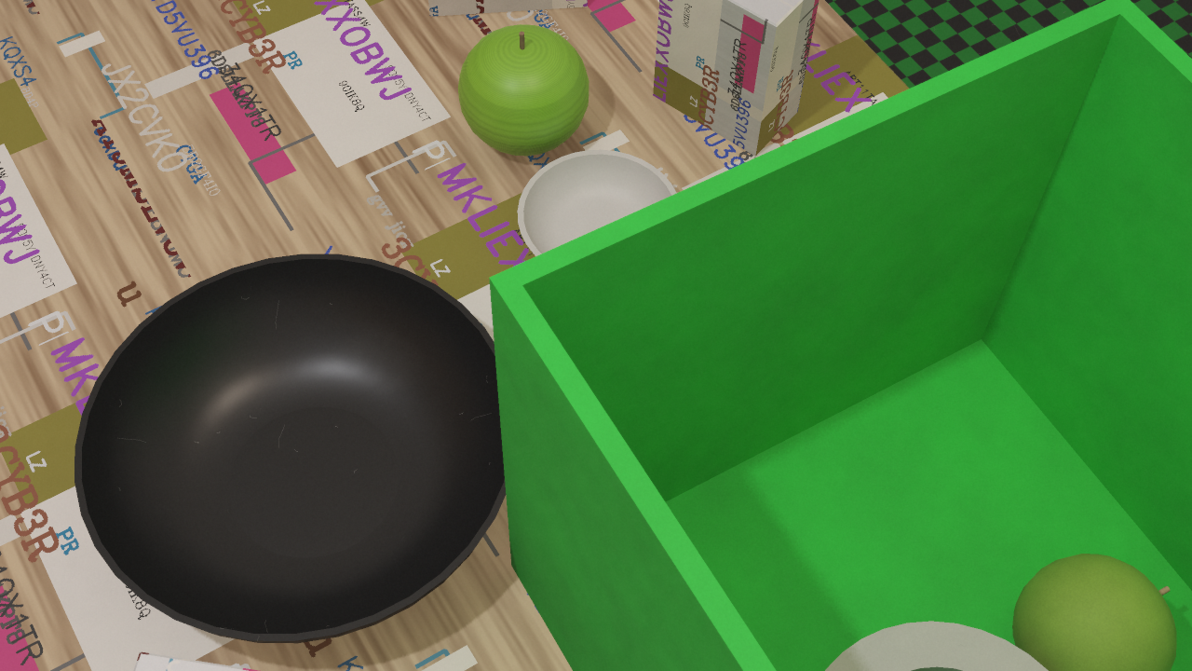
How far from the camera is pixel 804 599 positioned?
649 millimetres

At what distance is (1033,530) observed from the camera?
66.8 cm

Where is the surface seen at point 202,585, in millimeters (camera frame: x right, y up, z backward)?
(-166, -106, -634)

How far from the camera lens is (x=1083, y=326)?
643 mm

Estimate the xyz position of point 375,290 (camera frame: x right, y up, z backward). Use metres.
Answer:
(-0.102, 0.021, -0.694)

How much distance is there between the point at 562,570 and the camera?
1.854ft

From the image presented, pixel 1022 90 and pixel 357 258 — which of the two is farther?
pixel 357 258

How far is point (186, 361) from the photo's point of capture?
0.685 meters

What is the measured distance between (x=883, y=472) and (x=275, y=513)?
274 mm

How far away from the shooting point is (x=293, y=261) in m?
0.687

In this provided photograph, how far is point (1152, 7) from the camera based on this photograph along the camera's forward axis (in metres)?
1.943

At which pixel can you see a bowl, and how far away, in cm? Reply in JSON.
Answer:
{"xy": [293, 448], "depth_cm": 68.4}

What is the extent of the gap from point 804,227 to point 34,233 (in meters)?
0.415

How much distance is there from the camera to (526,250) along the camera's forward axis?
0.752 m

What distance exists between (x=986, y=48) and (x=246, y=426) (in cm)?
143.4

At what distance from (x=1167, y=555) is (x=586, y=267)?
1.085 ft

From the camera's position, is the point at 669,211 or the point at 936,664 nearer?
the point at 669,211

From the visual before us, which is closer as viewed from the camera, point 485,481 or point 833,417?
point 485,481
